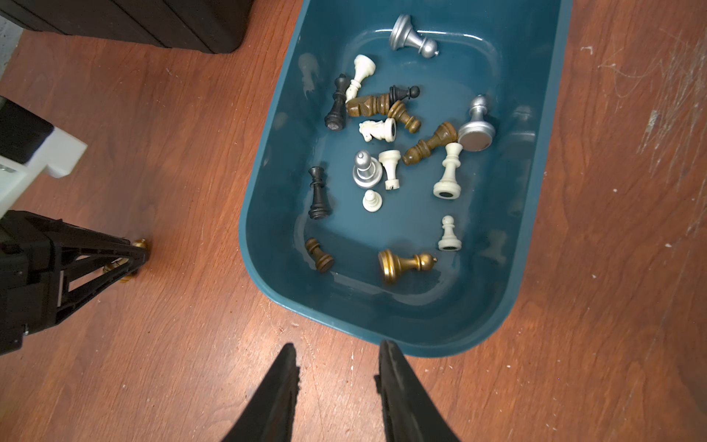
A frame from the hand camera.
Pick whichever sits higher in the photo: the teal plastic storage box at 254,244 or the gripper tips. the teal plastic storage box at 254,244
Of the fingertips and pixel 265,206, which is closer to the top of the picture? pixel 265,206
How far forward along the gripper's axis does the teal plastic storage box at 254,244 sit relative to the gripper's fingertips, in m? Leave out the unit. 0.08
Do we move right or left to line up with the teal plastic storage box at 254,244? left
